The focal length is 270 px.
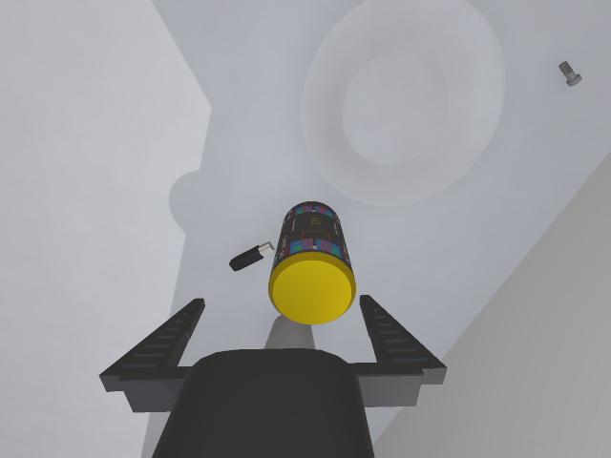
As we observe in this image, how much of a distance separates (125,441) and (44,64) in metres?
0.593

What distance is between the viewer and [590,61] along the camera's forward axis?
24.0 cm

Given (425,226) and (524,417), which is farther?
(524,417)

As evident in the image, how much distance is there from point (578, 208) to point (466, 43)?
51.7 cm

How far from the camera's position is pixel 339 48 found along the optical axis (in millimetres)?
225

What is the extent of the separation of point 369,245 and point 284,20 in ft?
0.775

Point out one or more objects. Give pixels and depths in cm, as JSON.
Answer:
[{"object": "can", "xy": [311, 266], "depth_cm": 18.9}, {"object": "plug", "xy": [251, 256], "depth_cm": 31.2}, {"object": "bolt", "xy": [570, 74], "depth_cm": 23.8}]

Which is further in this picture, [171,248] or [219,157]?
[171,248]

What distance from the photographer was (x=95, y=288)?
351 millimetres

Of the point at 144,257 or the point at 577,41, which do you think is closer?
the point at 577,41

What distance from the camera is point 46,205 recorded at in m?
0.305

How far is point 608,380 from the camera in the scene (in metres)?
0.409

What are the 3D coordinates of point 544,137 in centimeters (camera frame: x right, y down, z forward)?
(23.6, -9.0, 26.6)

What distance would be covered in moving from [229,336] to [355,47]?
1.221 ft

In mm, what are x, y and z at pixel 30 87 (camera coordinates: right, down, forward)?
(-261, -134, 256)

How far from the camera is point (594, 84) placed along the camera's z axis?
247mm

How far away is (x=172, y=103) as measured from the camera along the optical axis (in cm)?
26.0

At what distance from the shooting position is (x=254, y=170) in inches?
11.20
